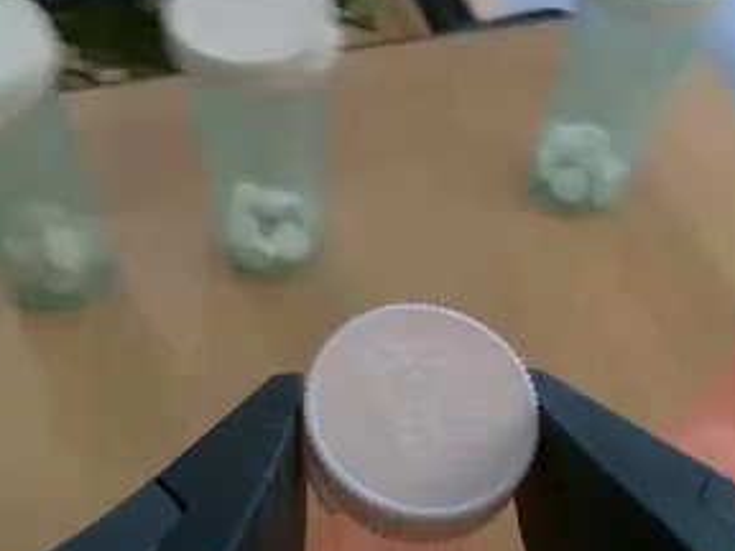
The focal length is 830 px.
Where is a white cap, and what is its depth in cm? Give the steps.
Position in the image: (422, 404)
Edges: (304, 422), (537, 422)
Span in pixels = 537 − 304 = 233 px
Physical span ≈ 2.6 cm
Distance = focal length × physical span / span in pixels = 830 × 2.6 / 233 = 9.3 cm
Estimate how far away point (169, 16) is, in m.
0.131
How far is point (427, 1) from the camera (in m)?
0.454
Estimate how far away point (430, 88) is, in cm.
20.9
